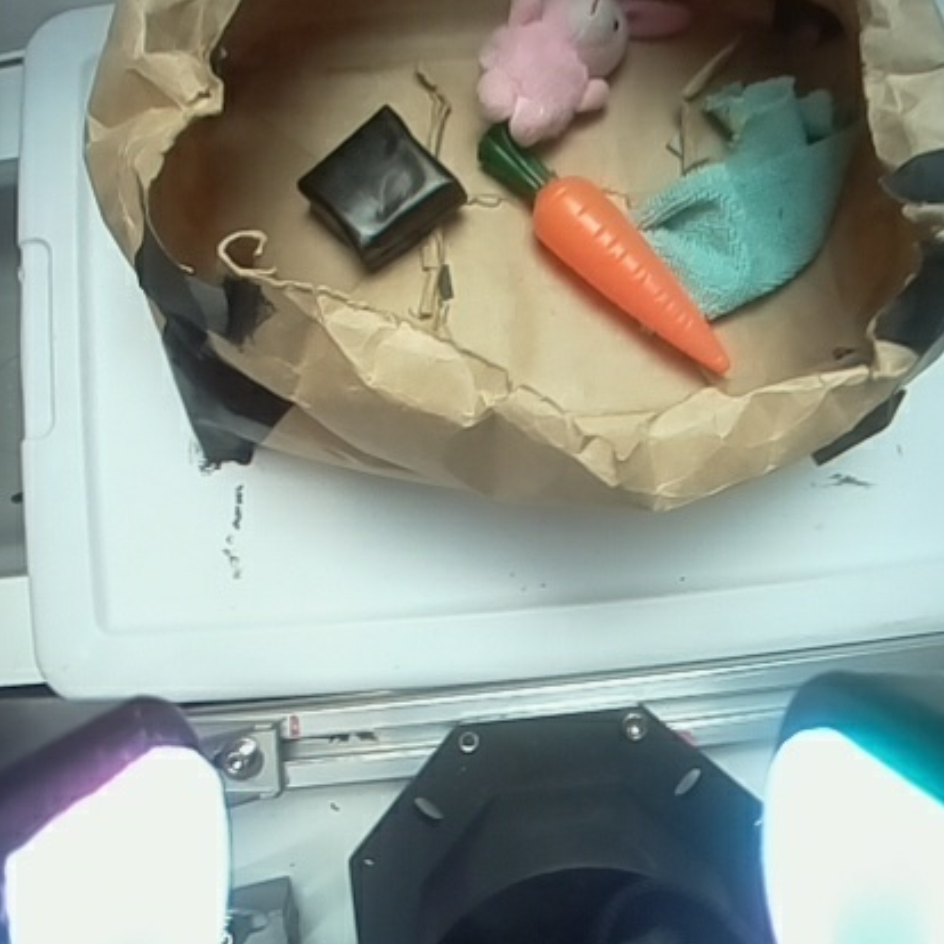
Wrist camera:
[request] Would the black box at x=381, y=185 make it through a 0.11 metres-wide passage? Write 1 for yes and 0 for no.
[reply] 1
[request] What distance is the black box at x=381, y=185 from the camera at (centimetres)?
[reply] 27.6
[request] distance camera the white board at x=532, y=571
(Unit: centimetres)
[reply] 28.9
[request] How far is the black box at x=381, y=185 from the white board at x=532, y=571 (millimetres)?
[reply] 155
